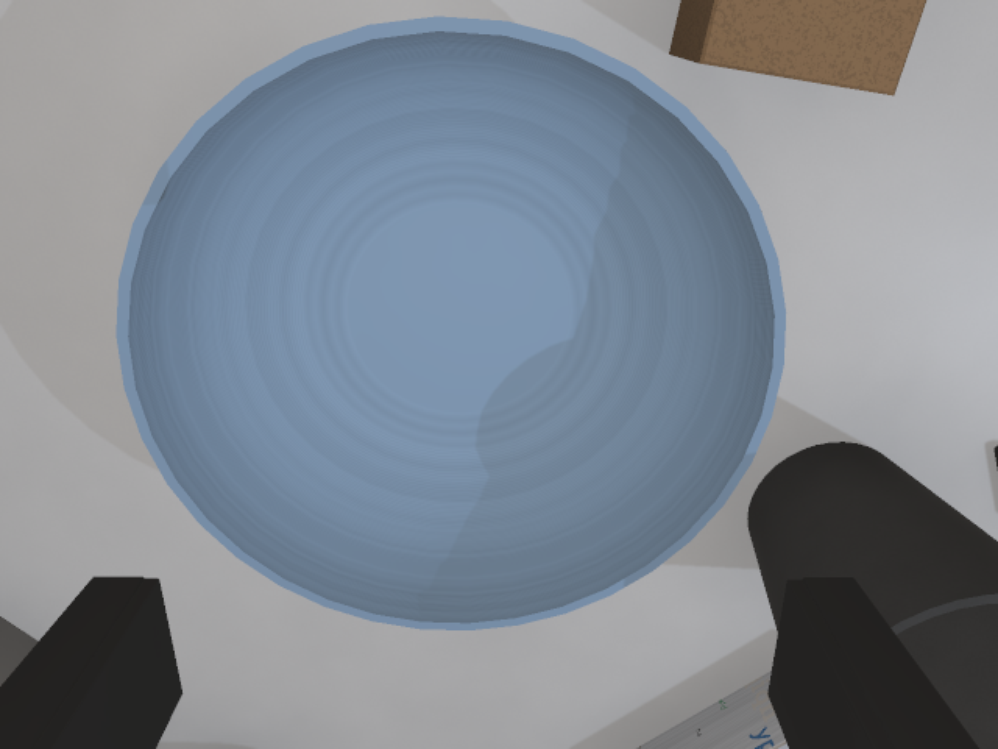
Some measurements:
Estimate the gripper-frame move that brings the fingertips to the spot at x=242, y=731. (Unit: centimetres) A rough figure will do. Left 10 cm; down 19 cm; forward 16 cm.
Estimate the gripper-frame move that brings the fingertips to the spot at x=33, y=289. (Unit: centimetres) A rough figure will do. Left 14 cm; up 1 cm; forward 15 cm.
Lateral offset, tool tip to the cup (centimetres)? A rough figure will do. Right 11 cm.
